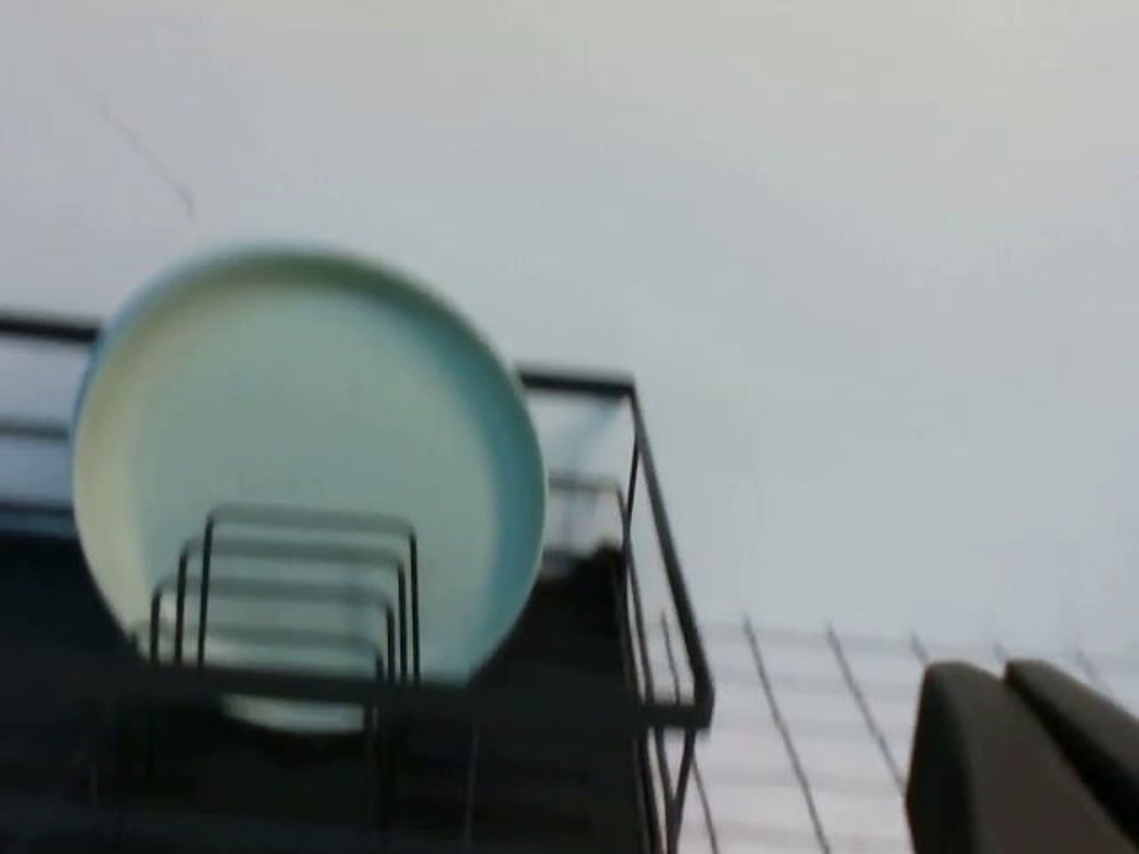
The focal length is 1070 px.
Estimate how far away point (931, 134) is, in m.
0.51
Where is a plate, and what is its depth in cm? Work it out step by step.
Pixel: (298, 399)
Edge pixels: (73, 441), (545, 479)
Span in the image = sqrt((545 - 73)^2 + (479 - 441)^2) = 474 px
Physical span ≈ 19.2 cm
Distance from the camera = focal length * physical span / span in the image = 1070 * 19.2 / 474 = 43.3 cm
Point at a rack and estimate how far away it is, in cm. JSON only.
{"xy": [582, 710], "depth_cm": 29.4}
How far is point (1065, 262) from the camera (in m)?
0.54
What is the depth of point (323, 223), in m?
0.52
